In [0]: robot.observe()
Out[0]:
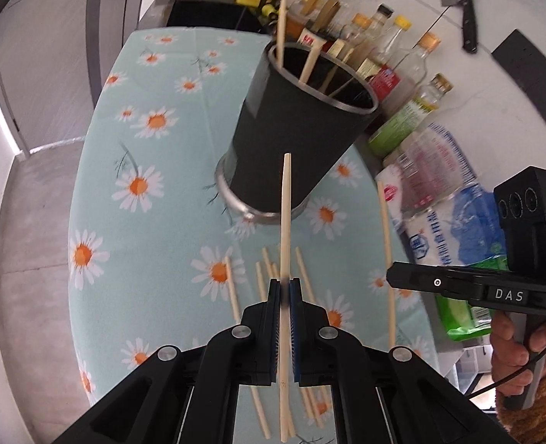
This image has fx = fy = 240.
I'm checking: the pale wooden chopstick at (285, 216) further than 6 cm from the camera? yes
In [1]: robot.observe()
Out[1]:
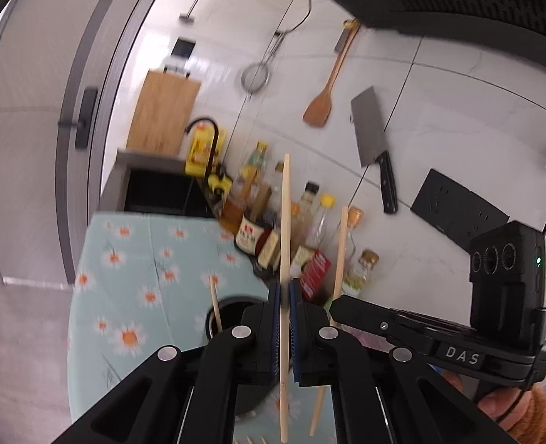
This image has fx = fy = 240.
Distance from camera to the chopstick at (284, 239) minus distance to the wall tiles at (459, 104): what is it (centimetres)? -16.5 cm
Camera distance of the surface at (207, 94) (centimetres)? 94.5 cm
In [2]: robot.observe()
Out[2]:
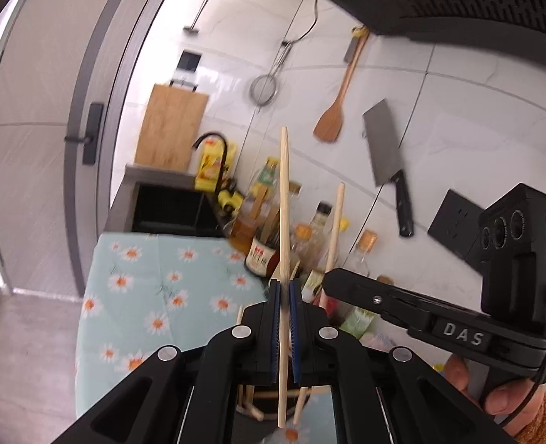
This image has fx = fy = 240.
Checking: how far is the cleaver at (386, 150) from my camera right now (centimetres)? 42.9 cm
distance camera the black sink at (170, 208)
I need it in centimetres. 100.8 cm
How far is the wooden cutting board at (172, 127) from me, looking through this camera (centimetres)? 90.5 cm
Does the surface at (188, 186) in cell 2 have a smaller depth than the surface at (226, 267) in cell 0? no
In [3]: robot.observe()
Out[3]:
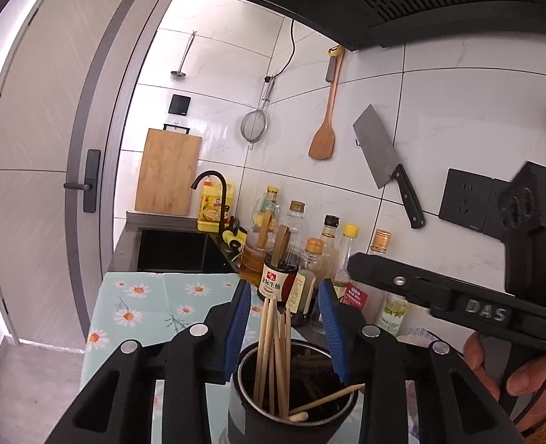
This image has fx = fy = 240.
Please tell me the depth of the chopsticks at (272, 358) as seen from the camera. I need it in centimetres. 19.4 cm
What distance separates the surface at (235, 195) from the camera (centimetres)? 114.5 cm
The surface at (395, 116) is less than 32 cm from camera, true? no
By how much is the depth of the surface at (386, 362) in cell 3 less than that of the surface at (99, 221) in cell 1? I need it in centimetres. 44.4 cm
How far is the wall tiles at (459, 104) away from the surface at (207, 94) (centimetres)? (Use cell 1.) 97.9 cm
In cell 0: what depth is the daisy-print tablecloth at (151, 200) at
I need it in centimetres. 23.5 cm
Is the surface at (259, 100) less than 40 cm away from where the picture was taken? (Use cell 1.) no
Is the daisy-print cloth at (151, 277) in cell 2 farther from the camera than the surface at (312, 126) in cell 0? yes
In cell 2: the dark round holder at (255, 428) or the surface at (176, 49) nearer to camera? the dark round holder at (255, 428)
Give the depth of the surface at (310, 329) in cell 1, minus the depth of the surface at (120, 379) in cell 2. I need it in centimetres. -16.6 cm
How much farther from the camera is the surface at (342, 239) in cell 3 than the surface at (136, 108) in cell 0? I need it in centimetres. 19.4 cm
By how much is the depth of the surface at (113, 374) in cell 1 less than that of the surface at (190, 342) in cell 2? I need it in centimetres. 14.1 cm
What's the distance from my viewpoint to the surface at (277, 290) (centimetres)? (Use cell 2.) 11.2 cm
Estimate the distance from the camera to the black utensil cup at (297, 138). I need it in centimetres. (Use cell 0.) 16.9 cm
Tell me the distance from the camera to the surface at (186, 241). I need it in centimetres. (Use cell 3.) 101.2 cm
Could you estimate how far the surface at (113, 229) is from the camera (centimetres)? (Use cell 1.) 50.6 cm
